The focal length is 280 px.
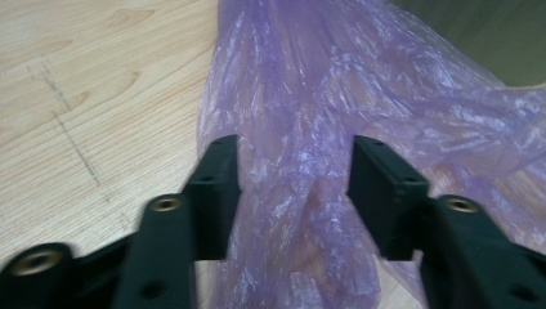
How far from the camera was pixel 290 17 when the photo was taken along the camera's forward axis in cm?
23.0

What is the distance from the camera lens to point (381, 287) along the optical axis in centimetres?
12.6

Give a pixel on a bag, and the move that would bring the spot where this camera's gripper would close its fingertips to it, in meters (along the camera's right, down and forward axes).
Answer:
[335, 97], offset (0.032, -0.046, 0.073)

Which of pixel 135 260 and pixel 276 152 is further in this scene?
pixel 276 152

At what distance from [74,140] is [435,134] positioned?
0.21 meters

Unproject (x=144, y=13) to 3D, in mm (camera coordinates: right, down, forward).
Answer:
(-106, -117, 229)

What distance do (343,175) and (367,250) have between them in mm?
41

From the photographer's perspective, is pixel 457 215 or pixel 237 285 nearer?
pixel 457 215

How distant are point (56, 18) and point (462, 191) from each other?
309 mm

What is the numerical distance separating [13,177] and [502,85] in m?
0.32

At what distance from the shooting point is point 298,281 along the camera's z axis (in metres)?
0.12

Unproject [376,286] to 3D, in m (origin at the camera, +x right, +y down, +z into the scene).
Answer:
(0.047, 0.060, 0.126)

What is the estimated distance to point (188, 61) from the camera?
20.0cm

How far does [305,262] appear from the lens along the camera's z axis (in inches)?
5.02

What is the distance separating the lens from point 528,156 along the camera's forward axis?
171 millimetres

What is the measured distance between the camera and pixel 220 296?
0.12 meters

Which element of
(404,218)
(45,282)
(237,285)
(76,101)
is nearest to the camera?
(45,282)

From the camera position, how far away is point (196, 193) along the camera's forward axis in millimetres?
75
